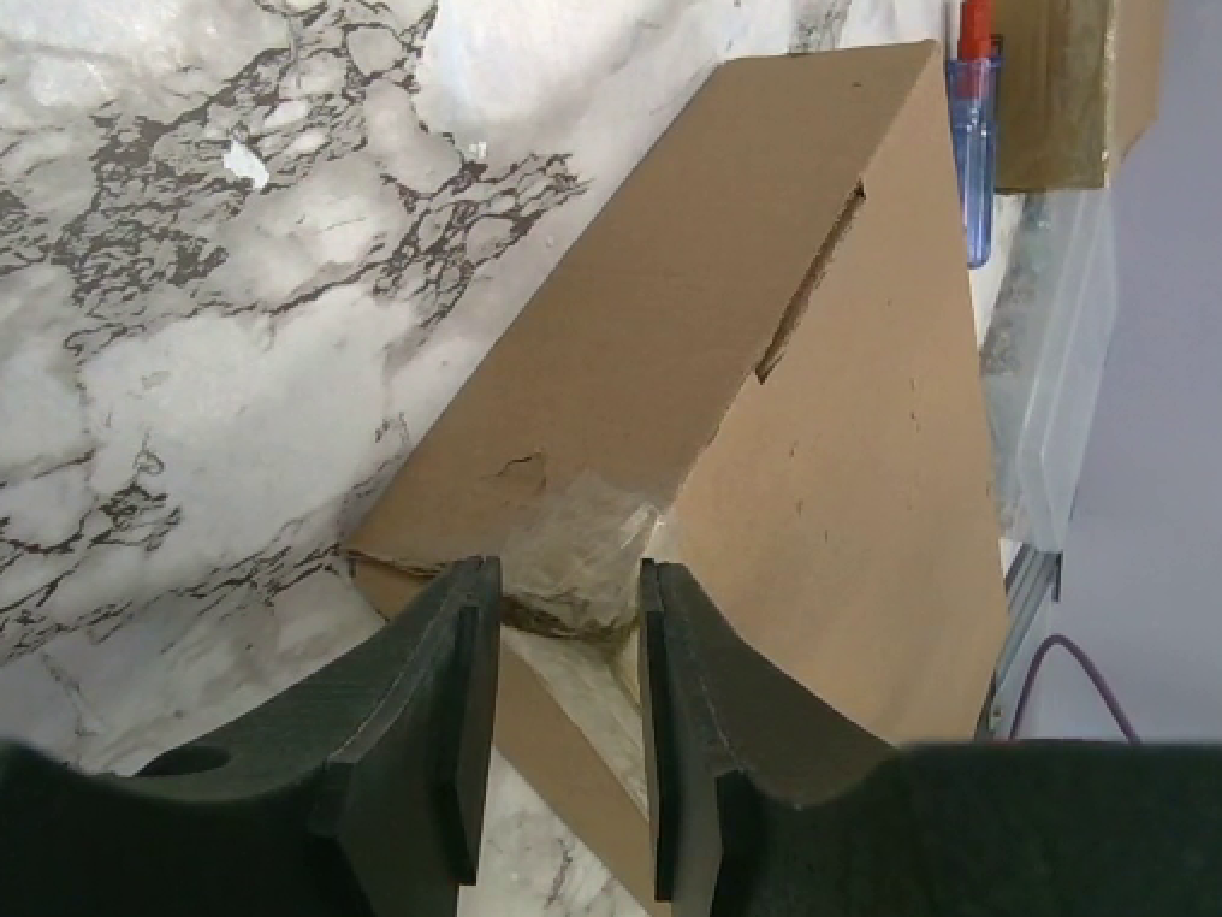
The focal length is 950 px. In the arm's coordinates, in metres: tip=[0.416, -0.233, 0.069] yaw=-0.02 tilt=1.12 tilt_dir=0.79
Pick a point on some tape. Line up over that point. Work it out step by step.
Tape: pixel (597, 547)
Going straight down, the gripper lands at: (563, 582)
Offset right in the image ≈ 0.008 m
Offset up in the image ≈ 0.004 m
Image right, in the arm's axes = (cos(yaw), sin(yaw)) = (cos(-0.02), sin(-0.02)) = (1.000, -0.020)
Image up, in the arm's axes = (-sin(yaw), cos(yaw)) = (0.020, 1.000)
Move = offset right × image right + offset up × image up = 0.008 × (1.000, -0.020) + 0.004 × (0.020, 1.000) = (0.008, 0.004) m
Goal = tip + move = (0.416, -0.233) + (0.008, 0.004) = (0.424, -0.229) m
Length of the move = √(0.008² + 0.004²) = 0.009 m
Lined up before moving (within 0.02 m)? 0.009 < 0.02, so yes
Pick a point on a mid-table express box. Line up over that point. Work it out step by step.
Mid-table express box: pixel (795, 357)
Going straight down, the gripper lands at: (563, 582)
Offset right in the image ≈ 0.059 m
Offset up in the image ≈ 0.033 m
Image right, in the arm's axes = (cos(yaw), sin(yaw)) = (cos(-0.02), sin(-0.02)) = (1.000, -0.020)
Image up, in the arm's axes = (-sin(yaw), cos(yaw)) = (0.020, 1.000)
Move = offset right × image right + offset up × image up = 0.059 × (1.000, -0.020) + 0.033 × (0.020, 1.000) = (0.060, 0.032) m
Goal = tip + move = (0.416, -0.233) + (0.060, 0.032) = (0.476, -0.201) m
Length of the move = √(0.060² + 0.032²) = 0.068 m
Lined up before moving (within 0.02 m)? 0.068 ≥ 0.02, so no
